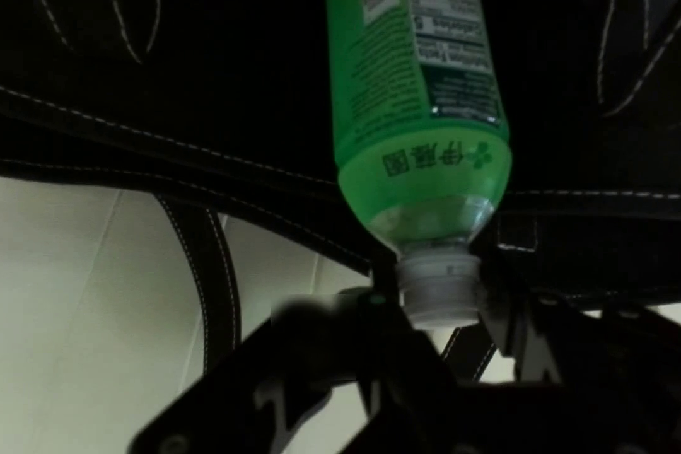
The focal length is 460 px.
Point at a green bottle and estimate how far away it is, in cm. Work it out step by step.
Pixel: (424, 144)
Endpoints: (337, 166), (512, 156)
Span in pixels = √((512 − 337)² + (166 − 156)²) = 175 px
Real span ≈ 5.9 cm
Distance = focal length × real span / span in pixels = 460 × 5.9 / 175 = 15.5 cm
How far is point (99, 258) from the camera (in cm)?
32.5
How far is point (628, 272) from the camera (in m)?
0.25
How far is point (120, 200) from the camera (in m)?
0.34
